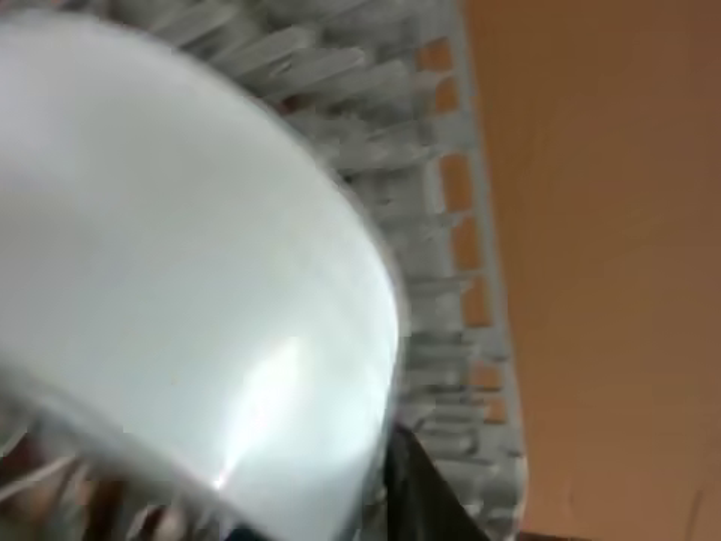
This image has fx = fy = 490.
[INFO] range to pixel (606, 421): 51 cm
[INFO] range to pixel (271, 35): 29 cm
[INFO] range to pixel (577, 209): 47 cm
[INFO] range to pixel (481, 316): 44 cm
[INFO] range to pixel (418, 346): 46 cm
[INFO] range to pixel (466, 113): 41 cm
